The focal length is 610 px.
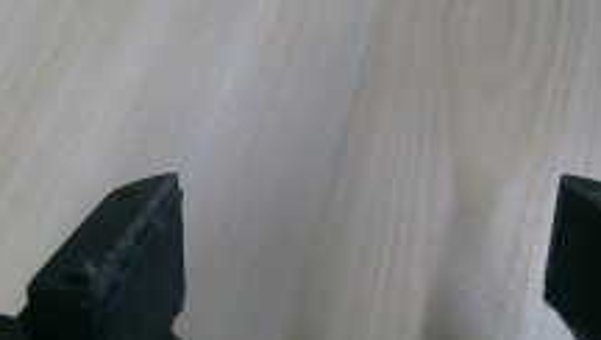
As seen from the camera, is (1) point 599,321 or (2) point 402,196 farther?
(2) point 402,196

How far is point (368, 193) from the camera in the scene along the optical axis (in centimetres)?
15.0

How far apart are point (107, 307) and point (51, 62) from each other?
0.13 m

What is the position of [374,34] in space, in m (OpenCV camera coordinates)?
(0.021, -0.039, 0.175)

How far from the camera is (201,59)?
0.18m

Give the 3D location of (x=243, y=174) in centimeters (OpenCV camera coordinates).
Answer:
(-1.5, 0.1, 15.6)

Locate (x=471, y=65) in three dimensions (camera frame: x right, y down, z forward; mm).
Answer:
(47, -29, 167)

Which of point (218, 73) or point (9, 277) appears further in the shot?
point (218, 73)

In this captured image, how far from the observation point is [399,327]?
13.3cm

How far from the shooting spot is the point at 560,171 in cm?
14.8

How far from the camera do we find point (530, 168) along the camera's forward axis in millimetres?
149

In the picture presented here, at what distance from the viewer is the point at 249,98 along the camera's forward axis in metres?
0.17

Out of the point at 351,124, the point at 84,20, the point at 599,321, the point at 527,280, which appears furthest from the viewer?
the point at 84,20

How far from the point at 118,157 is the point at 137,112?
15 millimetres

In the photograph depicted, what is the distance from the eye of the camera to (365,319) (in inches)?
5.29

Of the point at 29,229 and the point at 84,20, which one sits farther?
the point at 84,20

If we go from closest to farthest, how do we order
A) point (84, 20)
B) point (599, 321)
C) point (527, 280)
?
point (599, 321) → point (527, 280) → point (84, 20)

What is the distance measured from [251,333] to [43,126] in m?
0.08

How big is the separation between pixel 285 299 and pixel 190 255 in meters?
0.03

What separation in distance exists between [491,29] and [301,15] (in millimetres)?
55

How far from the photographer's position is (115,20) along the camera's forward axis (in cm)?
18.6

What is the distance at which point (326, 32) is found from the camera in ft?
0.58

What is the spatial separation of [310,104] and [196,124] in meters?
0.03
